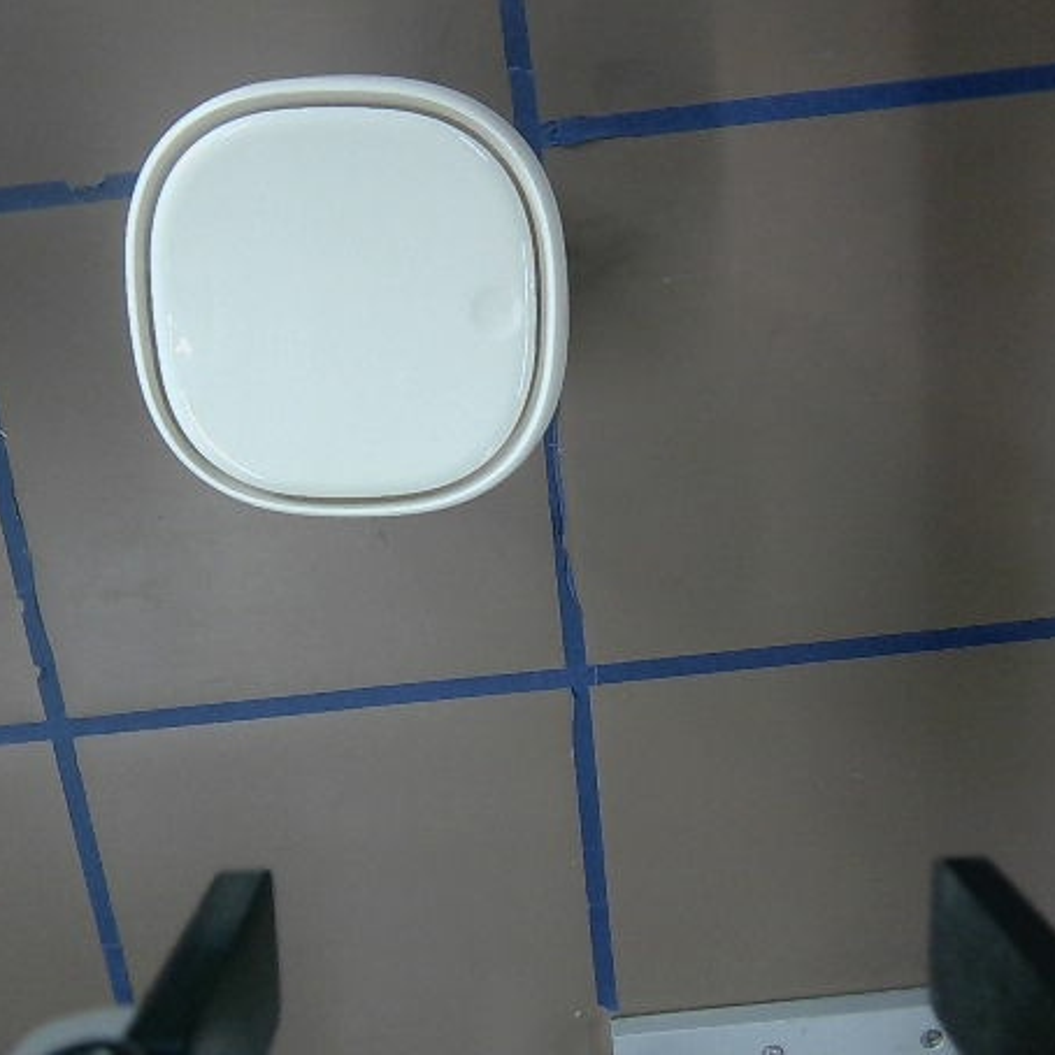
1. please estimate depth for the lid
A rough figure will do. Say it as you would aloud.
twelve inches
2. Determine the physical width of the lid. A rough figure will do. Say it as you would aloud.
five inches
